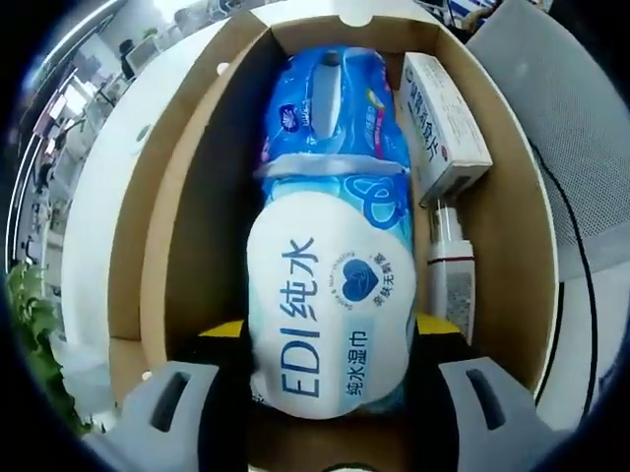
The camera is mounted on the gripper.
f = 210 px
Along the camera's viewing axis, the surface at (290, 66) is 133 mm out.
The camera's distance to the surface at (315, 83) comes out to 115 mm.
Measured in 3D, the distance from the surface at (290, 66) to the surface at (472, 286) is 208 mm.
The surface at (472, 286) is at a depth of 98 mm.
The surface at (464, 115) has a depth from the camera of 92 mm.
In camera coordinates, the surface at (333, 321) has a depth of 76 mm.
